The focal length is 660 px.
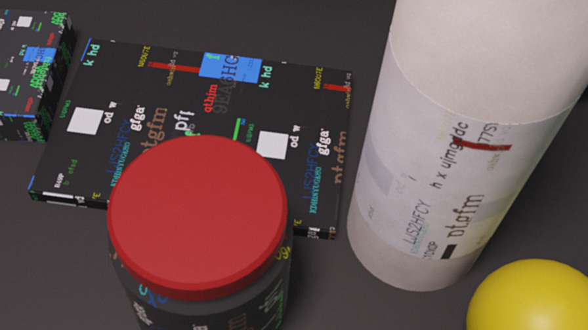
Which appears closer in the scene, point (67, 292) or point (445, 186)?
point (445, 186)

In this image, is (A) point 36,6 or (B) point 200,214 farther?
(A) point 36,6

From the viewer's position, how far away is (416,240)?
31.2 centimetres

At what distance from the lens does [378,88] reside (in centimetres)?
27.6

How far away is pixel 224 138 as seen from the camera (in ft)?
0.942

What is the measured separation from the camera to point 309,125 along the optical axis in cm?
40.3

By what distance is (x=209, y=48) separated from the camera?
1.470 feet

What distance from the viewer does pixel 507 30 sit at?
200mm

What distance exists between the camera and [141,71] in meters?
0.421

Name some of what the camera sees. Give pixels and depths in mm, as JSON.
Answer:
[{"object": "book", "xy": [198, 99], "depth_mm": 410}, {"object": "jar", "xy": [201, 236], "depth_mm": 261}]

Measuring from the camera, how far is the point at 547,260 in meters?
0.311

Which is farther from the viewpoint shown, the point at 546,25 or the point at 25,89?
the point at 25,89

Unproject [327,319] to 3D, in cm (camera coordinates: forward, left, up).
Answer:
(34.6, -1.7, -8.1)

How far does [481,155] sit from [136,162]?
0.139 m

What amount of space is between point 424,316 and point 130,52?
9.64 inches

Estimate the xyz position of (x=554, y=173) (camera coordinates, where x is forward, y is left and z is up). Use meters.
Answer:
(0.404, -0.159, -0.005)

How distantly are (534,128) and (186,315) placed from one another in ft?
0.492

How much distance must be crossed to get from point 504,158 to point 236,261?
10.9cm
